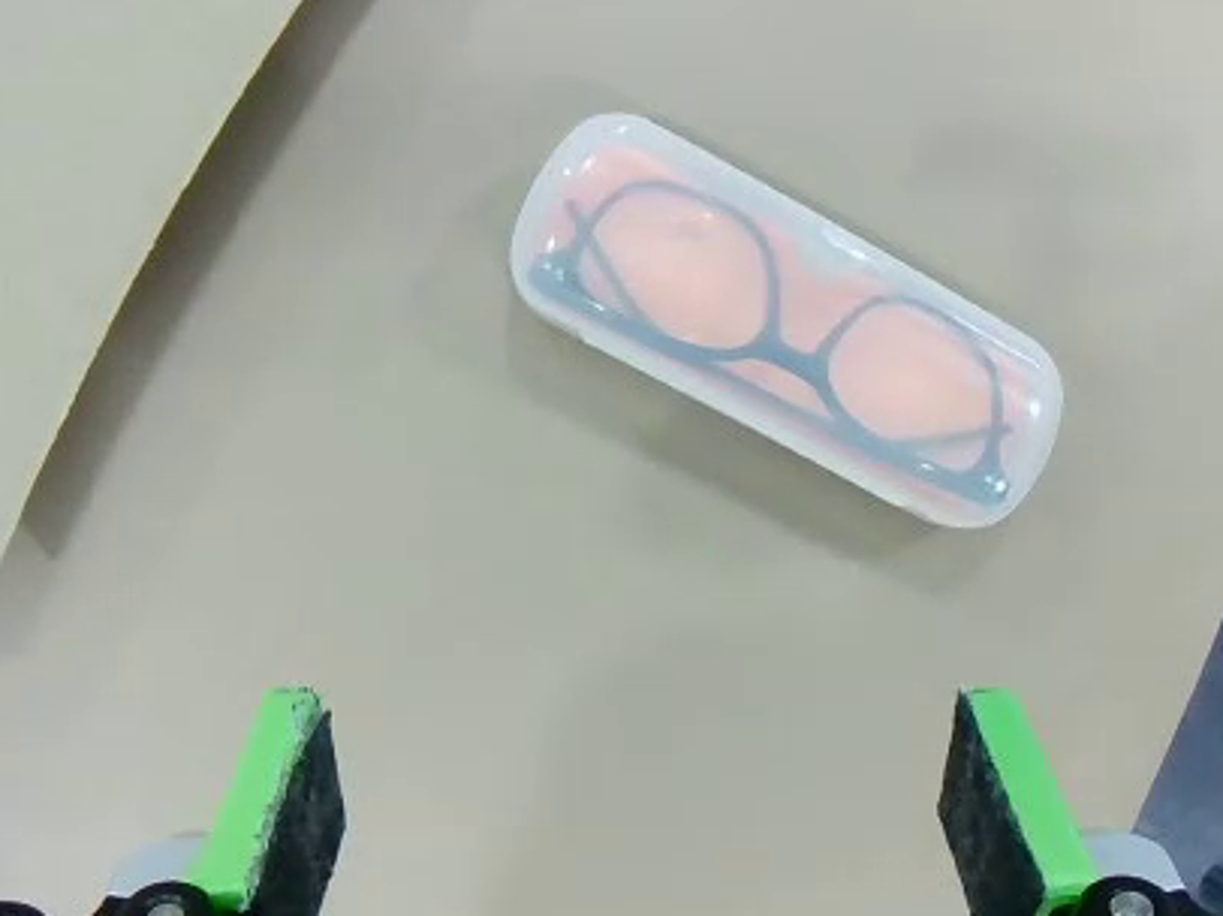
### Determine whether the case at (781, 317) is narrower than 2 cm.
nope

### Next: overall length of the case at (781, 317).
The longest side of the case at (781, 317) is approximately 16.1 cm.

